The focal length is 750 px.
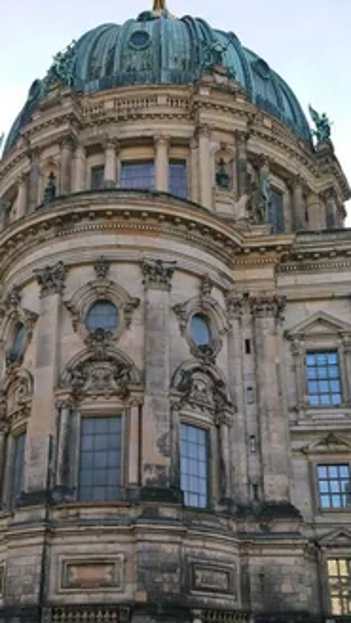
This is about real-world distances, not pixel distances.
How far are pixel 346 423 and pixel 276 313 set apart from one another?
5.72m

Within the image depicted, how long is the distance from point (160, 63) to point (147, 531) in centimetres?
2886

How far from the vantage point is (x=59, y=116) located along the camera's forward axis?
130 ft

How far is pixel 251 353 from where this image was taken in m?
32.5

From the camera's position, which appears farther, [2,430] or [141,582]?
[2,430]

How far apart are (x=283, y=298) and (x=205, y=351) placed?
589 cm

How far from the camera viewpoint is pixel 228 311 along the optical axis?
108 ft

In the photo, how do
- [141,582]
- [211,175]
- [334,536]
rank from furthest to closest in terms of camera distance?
[211,175] → [334,536] → [141,582]

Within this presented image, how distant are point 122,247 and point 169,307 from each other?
3.16 meters

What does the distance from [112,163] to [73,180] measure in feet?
7.67

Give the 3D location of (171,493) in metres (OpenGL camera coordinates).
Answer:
(-0.13, -6.33, -25.49)

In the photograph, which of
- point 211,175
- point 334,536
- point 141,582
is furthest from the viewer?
point 211,175

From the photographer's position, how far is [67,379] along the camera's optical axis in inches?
1095

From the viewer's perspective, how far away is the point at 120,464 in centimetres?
2650

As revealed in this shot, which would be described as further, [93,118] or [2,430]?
[93,118]

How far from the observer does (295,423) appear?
31322mm

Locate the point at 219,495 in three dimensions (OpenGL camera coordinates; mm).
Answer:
(1654, -6943, -27706)

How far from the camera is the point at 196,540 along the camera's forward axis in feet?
83.6

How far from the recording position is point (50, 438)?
26.8m

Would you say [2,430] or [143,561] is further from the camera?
[2,430]

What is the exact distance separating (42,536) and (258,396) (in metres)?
11.2

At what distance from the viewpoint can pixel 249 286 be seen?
111ft

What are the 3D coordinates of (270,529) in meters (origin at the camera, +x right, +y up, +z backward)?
(3.66, -8.38, -28.12)
